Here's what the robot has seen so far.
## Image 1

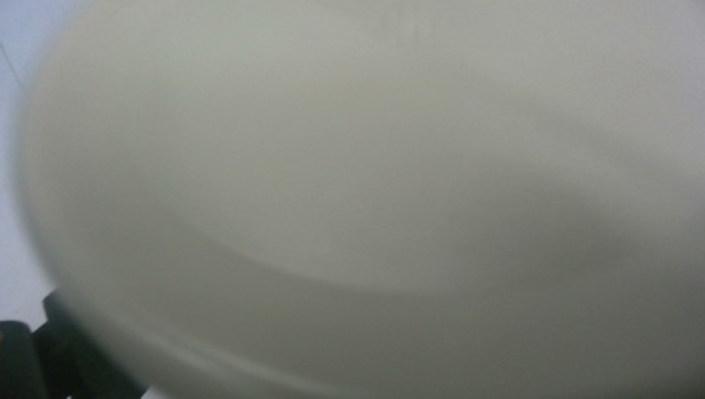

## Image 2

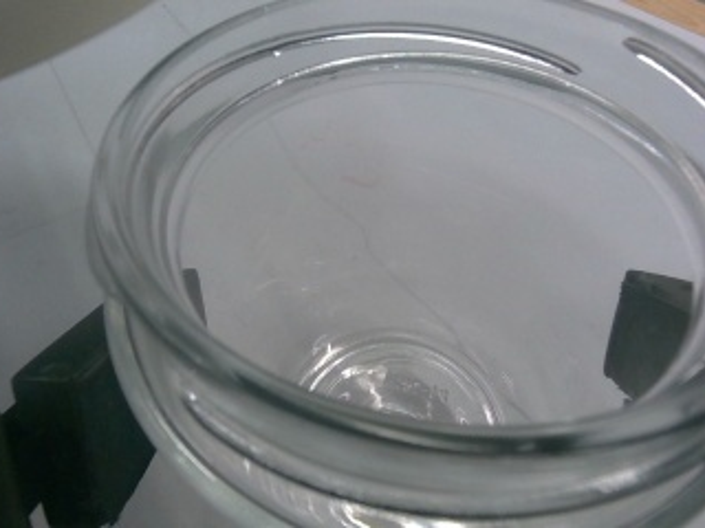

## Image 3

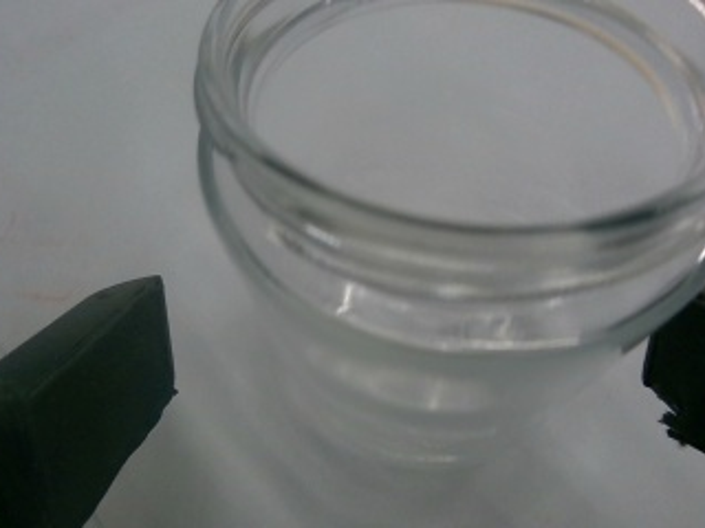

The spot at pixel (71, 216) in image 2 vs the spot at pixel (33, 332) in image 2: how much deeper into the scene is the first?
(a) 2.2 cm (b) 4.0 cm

b

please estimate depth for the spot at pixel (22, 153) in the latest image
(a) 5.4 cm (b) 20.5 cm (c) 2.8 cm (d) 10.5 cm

b

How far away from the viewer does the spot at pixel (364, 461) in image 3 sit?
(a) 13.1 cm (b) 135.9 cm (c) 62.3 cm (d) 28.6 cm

a

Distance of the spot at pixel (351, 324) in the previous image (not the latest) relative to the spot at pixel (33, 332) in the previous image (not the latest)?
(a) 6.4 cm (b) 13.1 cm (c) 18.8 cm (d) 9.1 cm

b

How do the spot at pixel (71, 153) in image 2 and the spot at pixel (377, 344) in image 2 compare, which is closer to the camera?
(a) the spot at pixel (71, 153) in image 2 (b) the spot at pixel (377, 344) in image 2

b

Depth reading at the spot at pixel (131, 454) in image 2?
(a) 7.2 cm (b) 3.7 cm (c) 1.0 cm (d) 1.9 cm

a

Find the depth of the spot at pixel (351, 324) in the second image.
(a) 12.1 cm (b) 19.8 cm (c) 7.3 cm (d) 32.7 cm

b

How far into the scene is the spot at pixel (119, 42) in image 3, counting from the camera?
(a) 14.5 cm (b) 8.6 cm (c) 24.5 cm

c

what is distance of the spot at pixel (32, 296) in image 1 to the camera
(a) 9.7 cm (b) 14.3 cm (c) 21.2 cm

b

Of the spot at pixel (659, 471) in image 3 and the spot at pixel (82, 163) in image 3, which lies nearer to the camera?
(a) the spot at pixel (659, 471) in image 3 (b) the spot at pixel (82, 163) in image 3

a

